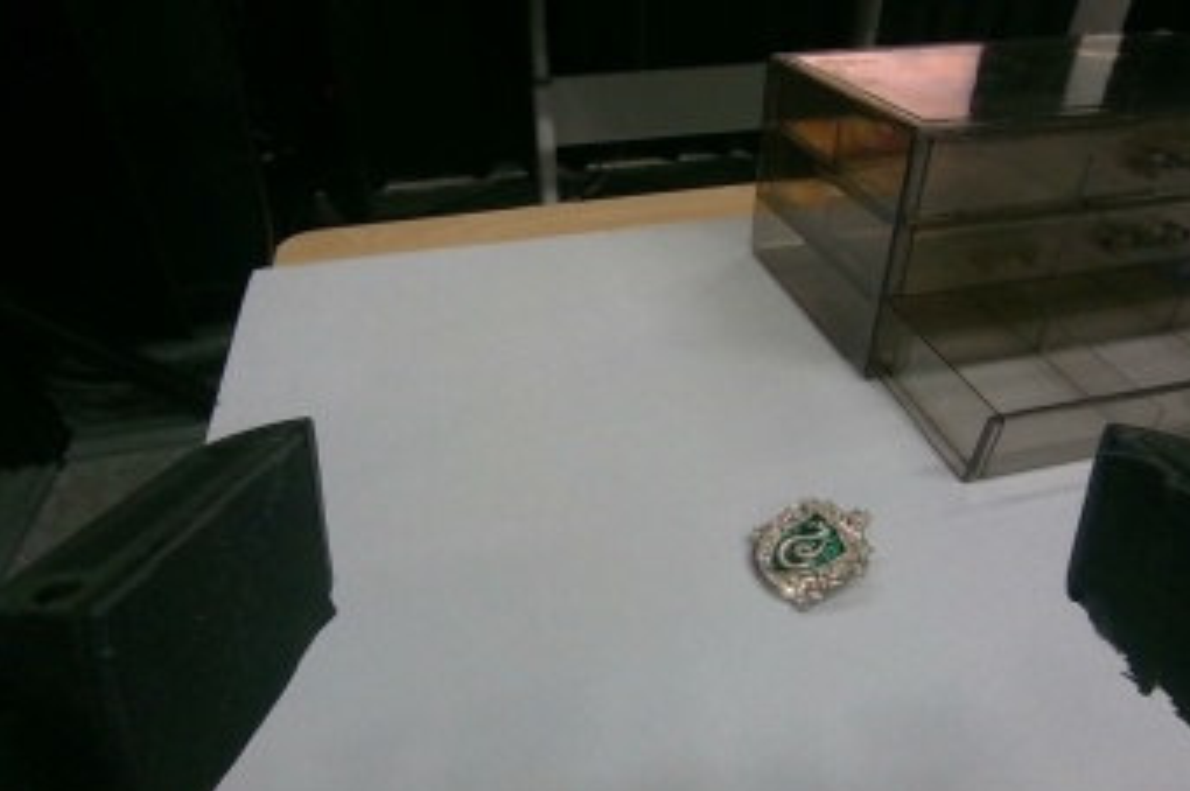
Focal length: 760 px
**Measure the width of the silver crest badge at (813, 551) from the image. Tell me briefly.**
The true width of the silver crest badge at (813, 551) is 3.8 cm.

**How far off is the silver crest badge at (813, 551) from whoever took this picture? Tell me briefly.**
The z-distance from the camera to the silver crest badge at (813, 551) is 23.8 cm.

